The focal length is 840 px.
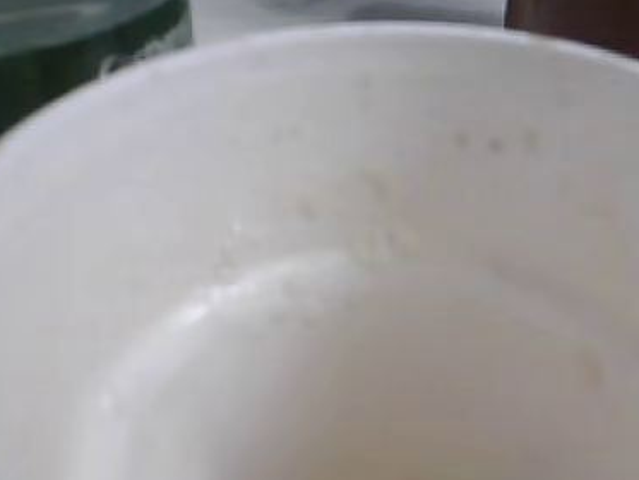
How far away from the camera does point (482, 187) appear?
3.95 inches

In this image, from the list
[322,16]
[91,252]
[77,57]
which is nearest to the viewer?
[91,252]

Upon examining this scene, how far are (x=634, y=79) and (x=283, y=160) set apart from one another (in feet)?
0.131

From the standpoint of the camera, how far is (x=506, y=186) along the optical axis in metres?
0.100

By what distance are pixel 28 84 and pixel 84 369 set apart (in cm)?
4.1

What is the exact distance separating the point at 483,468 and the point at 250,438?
0.103ft

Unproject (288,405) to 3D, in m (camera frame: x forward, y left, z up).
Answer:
(0.110, 0.004, -0.022)

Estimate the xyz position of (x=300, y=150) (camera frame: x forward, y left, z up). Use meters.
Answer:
(0.099, 0.002, 0.011)

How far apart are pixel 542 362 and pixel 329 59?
4.5cm

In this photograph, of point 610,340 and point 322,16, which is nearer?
point 610,340

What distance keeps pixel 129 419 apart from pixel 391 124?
0.147ft

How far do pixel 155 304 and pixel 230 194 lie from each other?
1.5 cm

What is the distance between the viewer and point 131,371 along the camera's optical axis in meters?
0.095

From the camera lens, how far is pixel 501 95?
9.5 cm

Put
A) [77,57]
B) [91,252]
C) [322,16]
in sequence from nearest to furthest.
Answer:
[91,252], [77,57], [322,16]

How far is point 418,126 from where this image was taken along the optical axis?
9.8cm

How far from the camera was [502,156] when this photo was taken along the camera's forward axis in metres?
0.098

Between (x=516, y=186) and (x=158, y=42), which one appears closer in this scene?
(x=516, y=186)

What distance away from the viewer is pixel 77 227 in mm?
87

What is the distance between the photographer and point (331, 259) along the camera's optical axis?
0.105 metres

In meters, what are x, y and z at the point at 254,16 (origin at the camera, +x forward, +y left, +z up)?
(0.340, 0.026, 0.089)

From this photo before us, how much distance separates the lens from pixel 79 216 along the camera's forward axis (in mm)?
87
